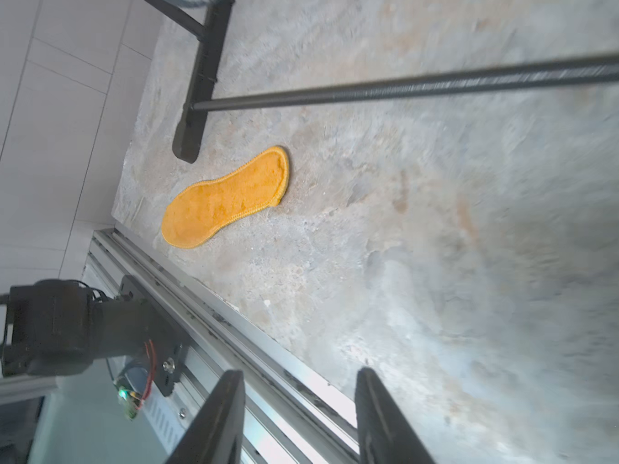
Input: how far sideways is the fuzzy mustard insole from the tool tip
Output: Left 4.3 inches
Input: Given the gripper's current pointing direction, how far ahead of the fingertips is the fuzzy mustard insole?
Output: 10.9 inches
